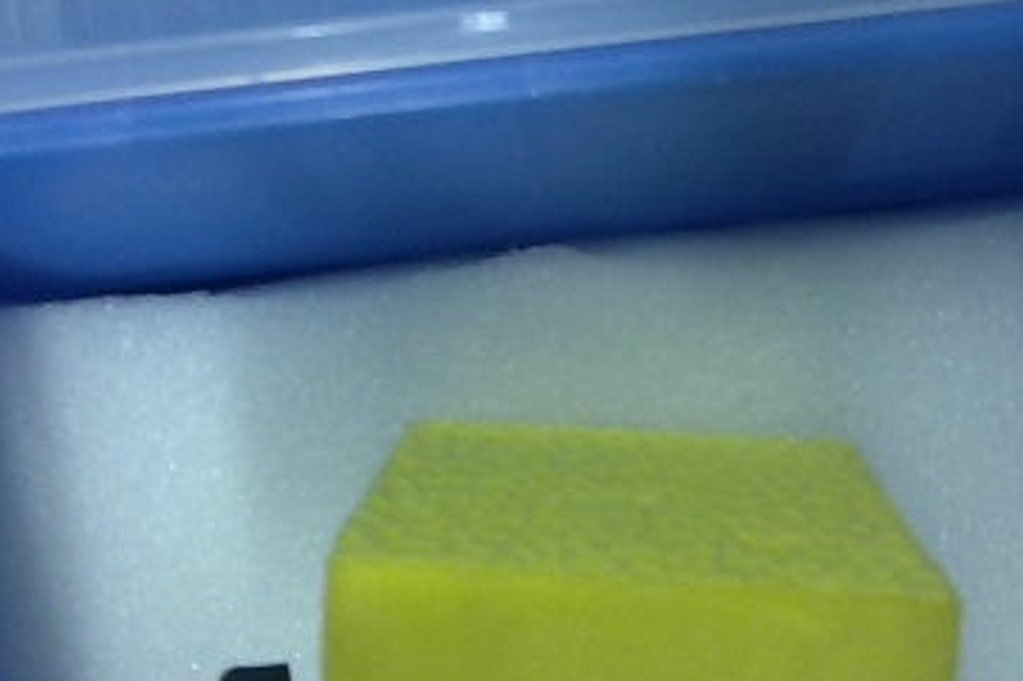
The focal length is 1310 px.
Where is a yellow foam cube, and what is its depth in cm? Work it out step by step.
Location: (642, 665)
Endpoints: (326, 661), (953, 661)
Size in pixels = 953 − 326 = 627 px
True size ≈ 6.1 cm
Depth = focal length × true size ÷ size in pixels = 1310 × 6.1 ÷ 627 = 12.7 cm
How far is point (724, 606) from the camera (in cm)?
12.6
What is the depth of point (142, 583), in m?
0.188
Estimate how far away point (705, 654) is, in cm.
12.6
